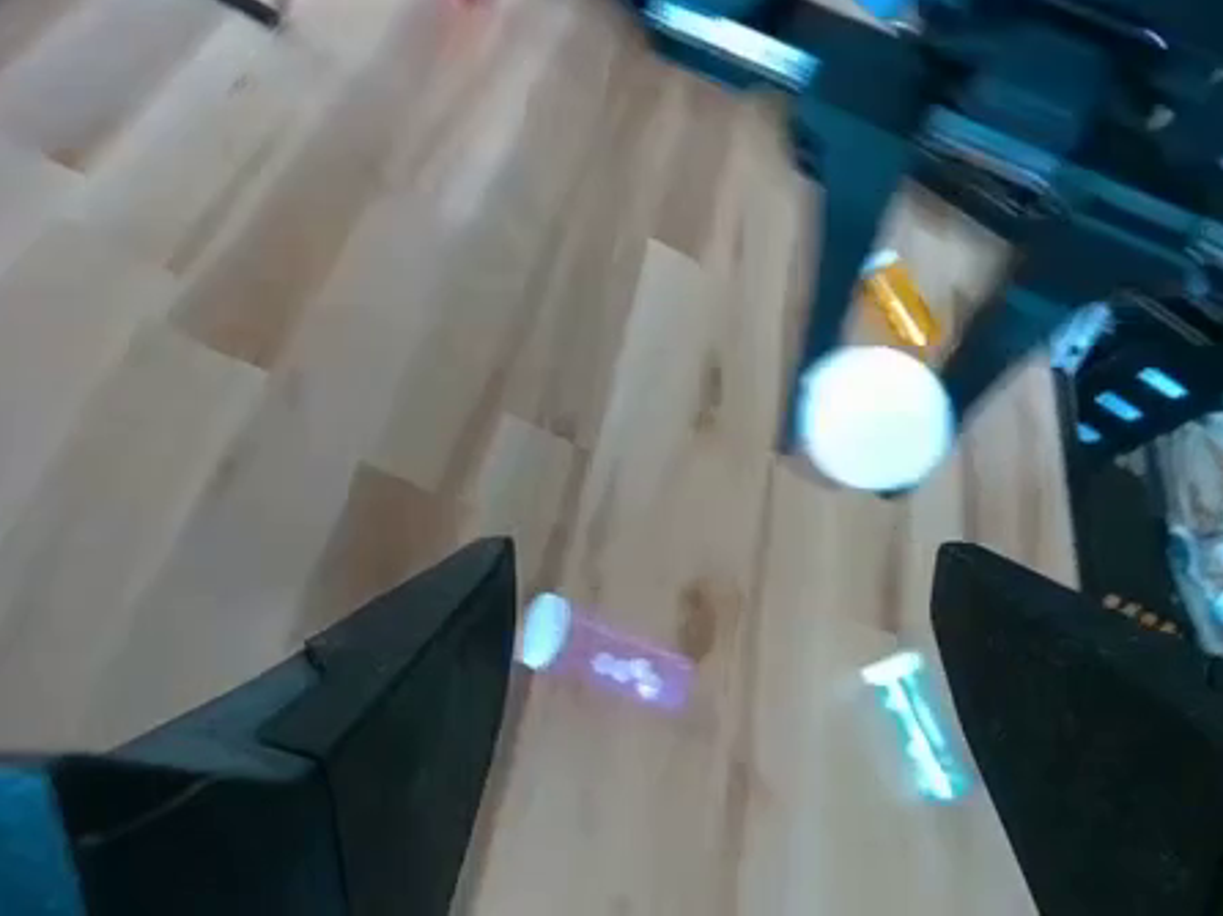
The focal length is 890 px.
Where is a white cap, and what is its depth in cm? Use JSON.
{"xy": [870, 412], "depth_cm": 18.2}
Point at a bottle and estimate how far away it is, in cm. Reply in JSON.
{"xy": [909, 303], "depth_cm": 53.9}
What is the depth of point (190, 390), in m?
0.31
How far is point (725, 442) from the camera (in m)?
0.43
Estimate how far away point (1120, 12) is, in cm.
16.5
